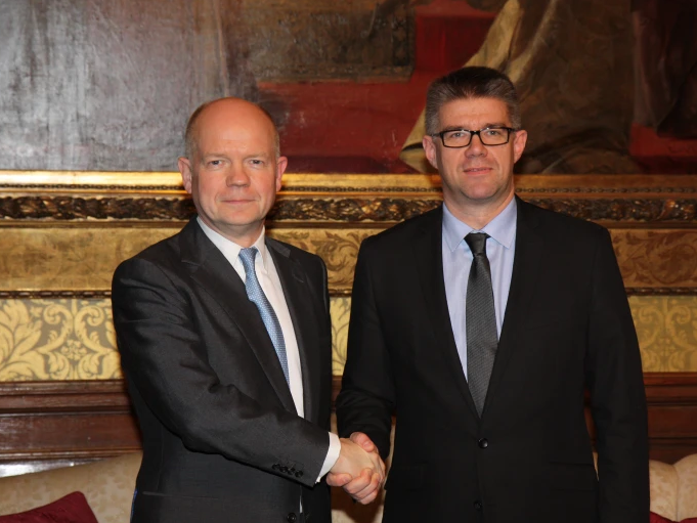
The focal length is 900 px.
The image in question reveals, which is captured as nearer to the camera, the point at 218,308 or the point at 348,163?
the point at 218,308

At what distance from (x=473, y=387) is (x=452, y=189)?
59 cm

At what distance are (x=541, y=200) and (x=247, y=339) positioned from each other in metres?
1.88

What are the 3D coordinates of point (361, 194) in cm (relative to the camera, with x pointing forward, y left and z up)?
(383, -6, 28)

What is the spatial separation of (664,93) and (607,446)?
6.67 feet

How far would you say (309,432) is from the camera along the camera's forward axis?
7.80ft

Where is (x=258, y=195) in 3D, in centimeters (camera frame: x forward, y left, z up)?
(251, 25, 18)

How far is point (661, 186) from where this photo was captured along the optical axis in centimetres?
393

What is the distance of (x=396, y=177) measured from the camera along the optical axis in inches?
152

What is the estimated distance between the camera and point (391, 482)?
8.63 feet

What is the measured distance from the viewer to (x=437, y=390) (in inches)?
99.8

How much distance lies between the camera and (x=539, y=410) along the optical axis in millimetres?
2490

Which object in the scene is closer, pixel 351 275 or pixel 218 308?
pixel 218 308

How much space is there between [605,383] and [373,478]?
0.71m

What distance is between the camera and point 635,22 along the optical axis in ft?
12.8

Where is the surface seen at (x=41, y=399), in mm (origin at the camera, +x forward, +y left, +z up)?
(3700, 1254, -564)

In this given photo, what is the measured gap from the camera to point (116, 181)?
370 centimetres

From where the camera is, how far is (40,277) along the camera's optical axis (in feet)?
12.0

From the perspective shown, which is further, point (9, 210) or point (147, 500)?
point (9, 210)

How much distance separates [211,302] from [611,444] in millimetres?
1174

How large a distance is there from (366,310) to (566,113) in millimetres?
1640
